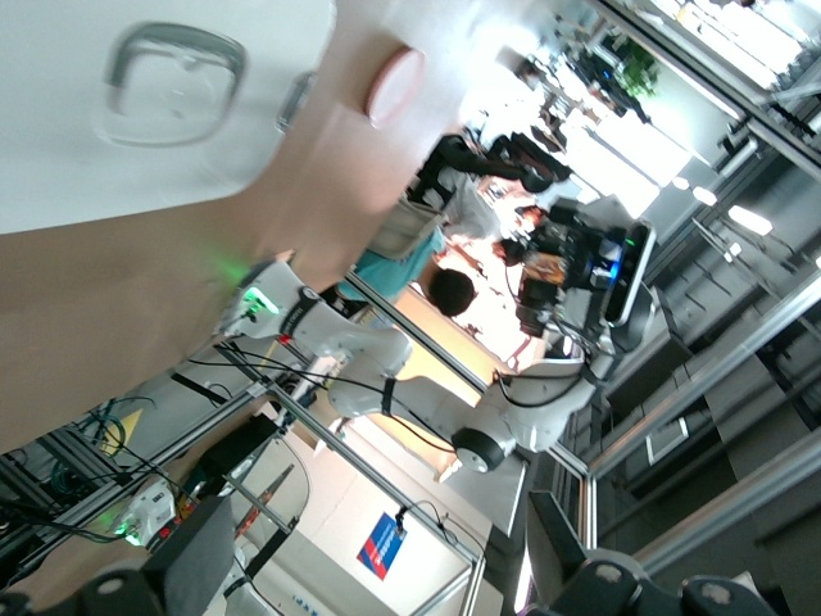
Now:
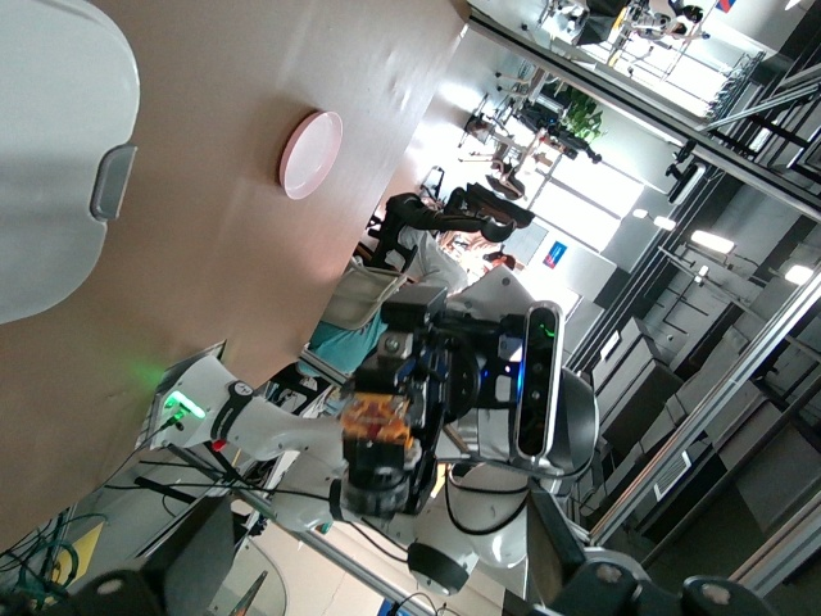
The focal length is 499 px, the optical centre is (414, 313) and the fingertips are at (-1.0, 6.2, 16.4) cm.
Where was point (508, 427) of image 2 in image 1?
[589, 307]
